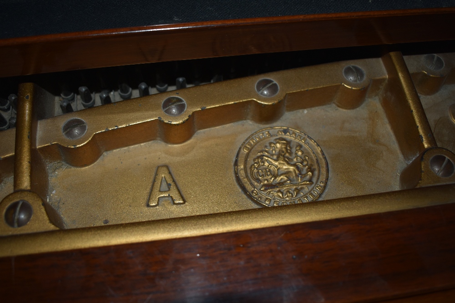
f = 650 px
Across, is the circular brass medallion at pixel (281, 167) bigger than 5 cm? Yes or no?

Yes

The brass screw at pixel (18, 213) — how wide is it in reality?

1.9 cm

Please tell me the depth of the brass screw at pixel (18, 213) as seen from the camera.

43.3 cm

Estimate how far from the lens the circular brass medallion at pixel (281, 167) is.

49.3 cm

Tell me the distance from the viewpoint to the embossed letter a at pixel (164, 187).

47.8 cm

